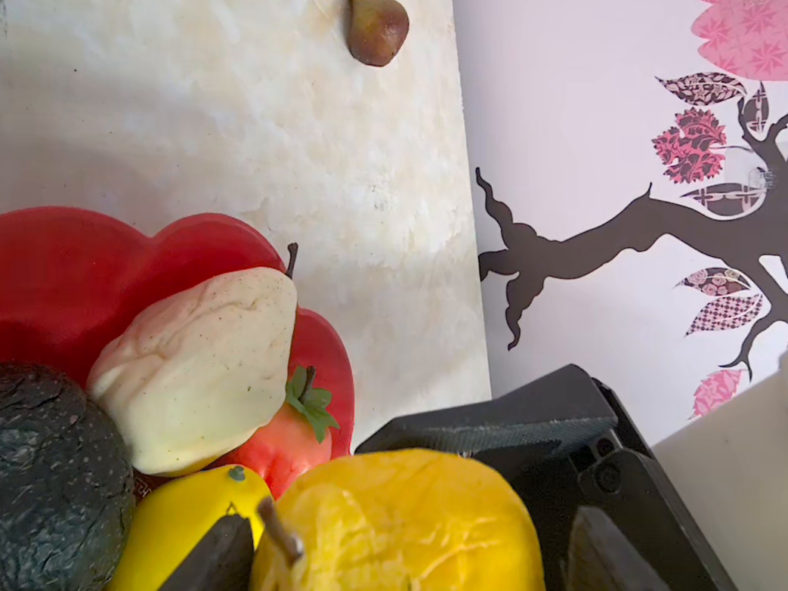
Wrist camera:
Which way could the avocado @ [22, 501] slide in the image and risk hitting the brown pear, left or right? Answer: right
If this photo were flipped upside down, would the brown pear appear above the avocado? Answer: no
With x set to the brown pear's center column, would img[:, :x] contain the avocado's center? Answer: yes
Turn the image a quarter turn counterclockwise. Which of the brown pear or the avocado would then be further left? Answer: the brown pear
